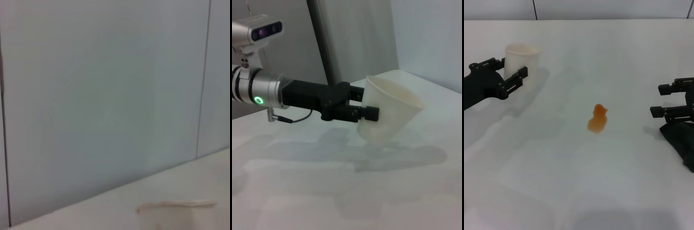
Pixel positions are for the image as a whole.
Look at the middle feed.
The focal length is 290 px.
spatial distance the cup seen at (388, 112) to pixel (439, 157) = 13.3cm
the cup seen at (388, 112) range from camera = 39.7cm
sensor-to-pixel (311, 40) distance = 192.5cm
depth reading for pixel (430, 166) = 44.7cm
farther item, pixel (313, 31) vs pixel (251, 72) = Pixel (313, 31)
